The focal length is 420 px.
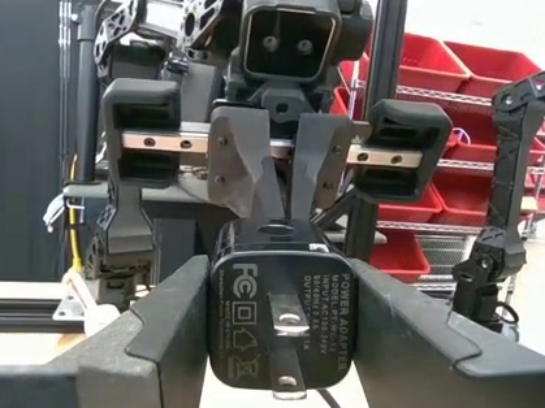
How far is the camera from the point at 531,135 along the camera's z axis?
69.3 centimetres

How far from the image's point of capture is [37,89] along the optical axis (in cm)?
216.0

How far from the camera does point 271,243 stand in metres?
0.094

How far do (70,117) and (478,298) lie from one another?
2.186 m

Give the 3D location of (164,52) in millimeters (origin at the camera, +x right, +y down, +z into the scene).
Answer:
(-145, -203, 551)

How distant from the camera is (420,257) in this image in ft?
8.322

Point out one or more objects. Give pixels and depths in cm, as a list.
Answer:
- black power adapter (281, 317): 8.4 cm

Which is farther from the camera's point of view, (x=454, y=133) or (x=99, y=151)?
(x=454, y=133)

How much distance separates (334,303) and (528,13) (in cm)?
412.3

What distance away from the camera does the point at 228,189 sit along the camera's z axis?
9.03 inches

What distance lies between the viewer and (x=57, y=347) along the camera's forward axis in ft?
1.750

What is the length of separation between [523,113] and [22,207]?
7.914 ft

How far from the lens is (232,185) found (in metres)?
0.227

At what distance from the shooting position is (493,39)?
10.426 feet

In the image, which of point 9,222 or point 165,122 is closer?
point 165,122

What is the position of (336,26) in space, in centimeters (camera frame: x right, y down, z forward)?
(3.2, -8.9, 21.4)

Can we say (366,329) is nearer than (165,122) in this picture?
Yes

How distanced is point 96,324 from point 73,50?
6.793ft
